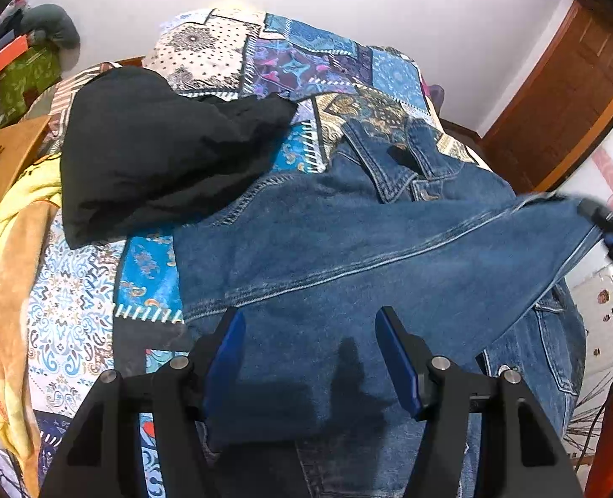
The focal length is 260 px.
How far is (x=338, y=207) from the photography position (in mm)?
235

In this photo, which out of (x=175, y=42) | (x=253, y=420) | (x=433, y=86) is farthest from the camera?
(x=433, y=86)

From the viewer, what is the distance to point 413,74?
0.60 metres

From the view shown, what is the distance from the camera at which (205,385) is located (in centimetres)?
6.6

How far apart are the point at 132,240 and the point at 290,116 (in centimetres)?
22.2

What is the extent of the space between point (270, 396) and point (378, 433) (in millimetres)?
72

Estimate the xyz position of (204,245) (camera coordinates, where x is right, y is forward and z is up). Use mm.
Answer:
(-92, 223, 3)

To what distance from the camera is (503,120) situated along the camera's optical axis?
1449 mm

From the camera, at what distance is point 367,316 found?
17.1cm

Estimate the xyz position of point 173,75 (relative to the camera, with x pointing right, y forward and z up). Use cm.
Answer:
(-22.3, 31.9, 28.7)

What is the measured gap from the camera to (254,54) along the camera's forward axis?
1.291 ft

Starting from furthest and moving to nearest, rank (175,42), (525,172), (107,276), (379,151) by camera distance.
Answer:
(525,172) → (175,42) → (379,151) → (107,276)

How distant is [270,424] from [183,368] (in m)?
0.10

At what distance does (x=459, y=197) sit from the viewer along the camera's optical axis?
252 mm

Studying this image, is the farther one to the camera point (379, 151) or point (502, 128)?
point (502, 128)

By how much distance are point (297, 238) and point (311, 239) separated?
0.01 metres

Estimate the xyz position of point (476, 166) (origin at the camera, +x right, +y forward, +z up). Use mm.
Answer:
(221, 274, 107)

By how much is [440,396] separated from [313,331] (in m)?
0.12

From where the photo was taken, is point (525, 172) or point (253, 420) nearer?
point (253, 420)

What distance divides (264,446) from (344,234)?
16.8 cm

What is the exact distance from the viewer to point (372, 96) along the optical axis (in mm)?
335

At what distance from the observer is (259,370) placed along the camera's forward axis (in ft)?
0.51

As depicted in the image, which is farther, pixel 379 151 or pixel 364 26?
pixel 364 26
